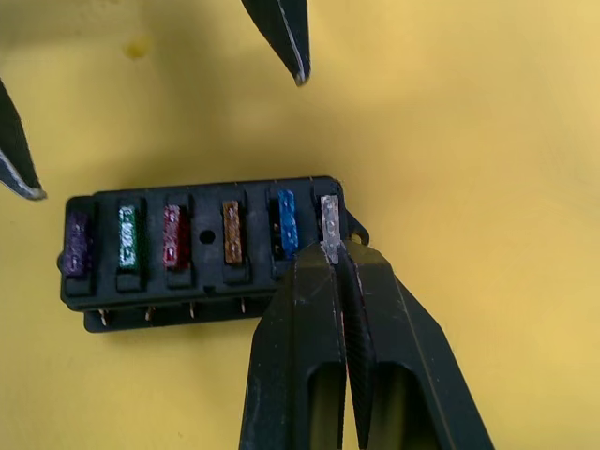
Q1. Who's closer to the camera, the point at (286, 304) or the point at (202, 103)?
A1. The point at (286, 304).

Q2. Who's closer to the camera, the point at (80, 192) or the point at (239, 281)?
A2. The point at (239, 281).

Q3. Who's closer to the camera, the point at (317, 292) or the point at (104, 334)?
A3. The point at (317, 292).

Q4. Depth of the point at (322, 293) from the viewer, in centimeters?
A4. About 7.0 cm.

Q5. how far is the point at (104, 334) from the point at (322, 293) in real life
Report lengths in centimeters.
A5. About 9.6 cm.

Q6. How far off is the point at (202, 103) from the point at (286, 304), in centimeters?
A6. About 11.2 cm.

